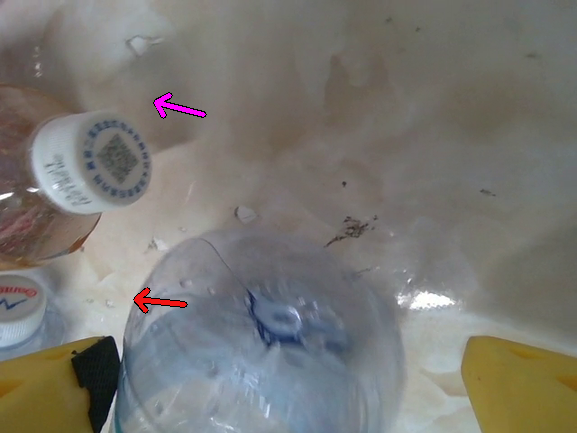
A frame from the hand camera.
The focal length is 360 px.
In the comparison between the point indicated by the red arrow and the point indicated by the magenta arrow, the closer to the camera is the point indicated by the magenta arrow.
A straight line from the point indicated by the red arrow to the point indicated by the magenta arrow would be 0.086 m long.
